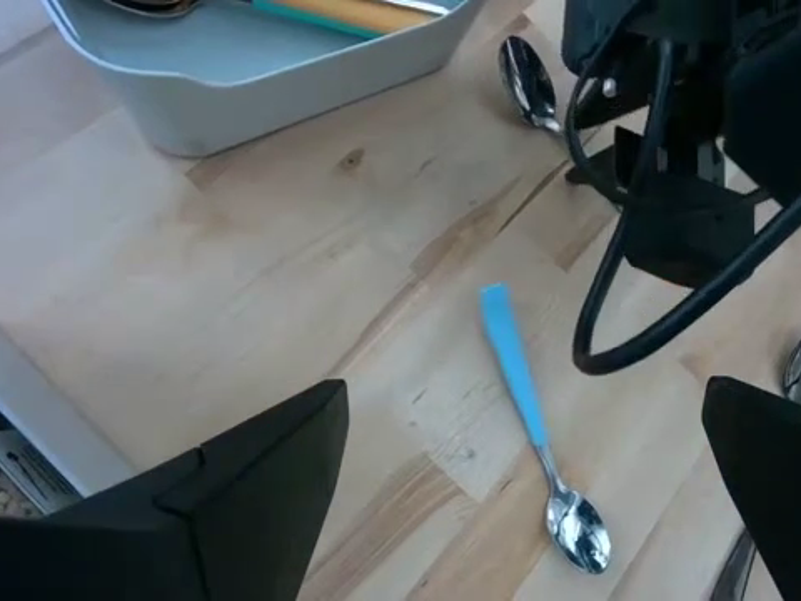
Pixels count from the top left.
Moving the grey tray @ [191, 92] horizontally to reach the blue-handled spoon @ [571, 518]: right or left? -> right
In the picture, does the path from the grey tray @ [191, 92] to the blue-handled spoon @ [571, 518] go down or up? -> down
